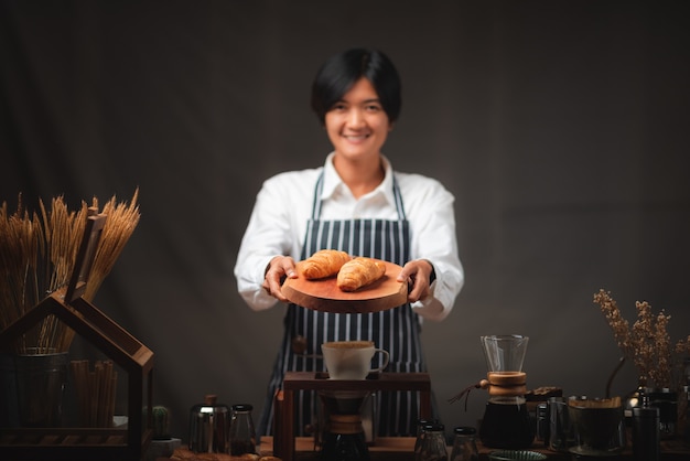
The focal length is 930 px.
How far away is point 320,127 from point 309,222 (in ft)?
3.96

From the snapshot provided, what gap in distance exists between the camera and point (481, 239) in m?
4.71

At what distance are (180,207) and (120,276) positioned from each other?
45cm

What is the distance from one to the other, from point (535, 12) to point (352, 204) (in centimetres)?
167

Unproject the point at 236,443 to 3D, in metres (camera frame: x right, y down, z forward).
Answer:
(-0.28, 0.55, 2.38)

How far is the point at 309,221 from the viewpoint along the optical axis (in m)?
3.59

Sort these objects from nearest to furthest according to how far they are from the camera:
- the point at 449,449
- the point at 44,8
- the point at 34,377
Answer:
the point at 34,377 → the point at 449,449 → the point at 44,8

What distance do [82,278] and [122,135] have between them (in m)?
2.40

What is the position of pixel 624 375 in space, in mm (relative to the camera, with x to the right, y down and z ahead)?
(1403, 728, 4668)

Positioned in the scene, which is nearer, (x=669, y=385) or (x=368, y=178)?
(x=669, y=385)

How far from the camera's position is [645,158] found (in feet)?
15.2

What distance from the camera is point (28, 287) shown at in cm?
432

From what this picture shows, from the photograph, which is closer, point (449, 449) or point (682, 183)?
point (449, 449)

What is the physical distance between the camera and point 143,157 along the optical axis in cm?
458

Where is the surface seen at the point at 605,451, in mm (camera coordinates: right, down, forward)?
(629, 533, 2242)

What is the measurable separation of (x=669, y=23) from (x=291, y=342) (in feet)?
8.40

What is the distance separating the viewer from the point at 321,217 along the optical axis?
3621mm

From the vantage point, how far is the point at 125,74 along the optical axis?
456 centimetres

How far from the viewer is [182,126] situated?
4.61 m

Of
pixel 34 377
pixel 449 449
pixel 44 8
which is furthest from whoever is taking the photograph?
pixel 44 8

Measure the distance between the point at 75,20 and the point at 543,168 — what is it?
2417 millimetres

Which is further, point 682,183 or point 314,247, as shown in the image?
point 682,183

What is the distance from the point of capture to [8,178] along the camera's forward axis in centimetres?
438
